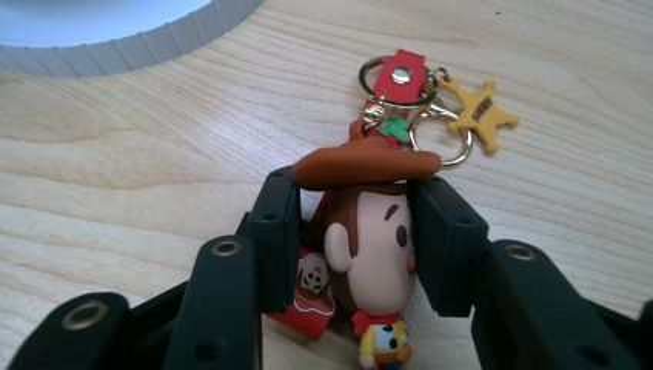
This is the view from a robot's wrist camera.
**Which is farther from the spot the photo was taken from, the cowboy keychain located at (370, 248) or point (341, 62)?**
point (341, 62)

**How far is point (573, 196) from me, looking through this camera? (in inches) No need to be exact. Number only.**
5

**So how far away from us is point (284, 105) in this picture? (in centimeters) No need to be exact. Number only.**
13

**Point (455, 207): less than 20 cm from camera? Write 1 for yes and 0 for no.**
1

